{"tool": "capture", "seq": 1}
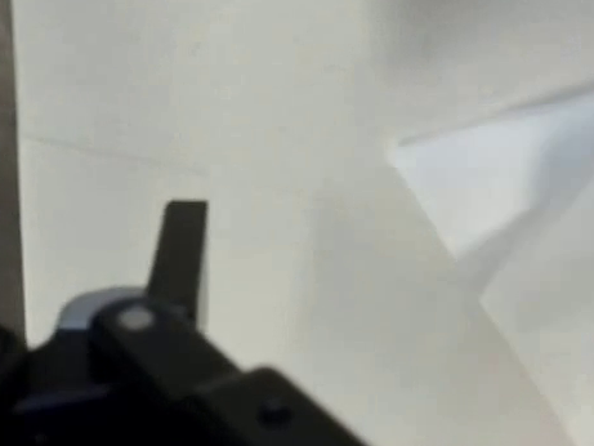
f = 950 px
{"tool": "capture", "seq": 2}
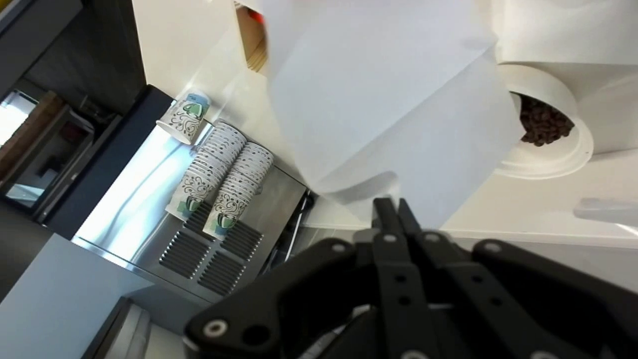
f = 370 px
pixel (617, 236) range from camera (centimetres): 39.6
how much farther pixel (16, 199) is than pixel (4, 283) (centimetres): 220.3
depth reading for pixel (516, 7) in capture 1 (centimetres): 18.1
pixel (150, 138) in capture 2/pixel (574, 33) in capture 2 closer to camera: pixel (574, 33) in capture 2
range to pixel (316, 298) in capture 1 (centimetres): 25.1
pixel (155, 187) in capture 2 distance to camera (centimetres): 100.6
